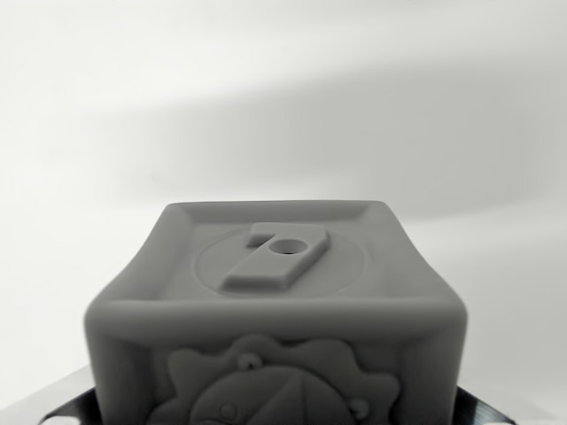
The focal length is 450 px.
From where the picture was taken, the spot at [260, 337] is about 7.0cm away.
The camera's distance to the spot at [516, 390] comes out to 24.3cm.
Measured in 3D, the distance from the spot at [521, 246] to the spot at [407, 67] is 10.3cm.
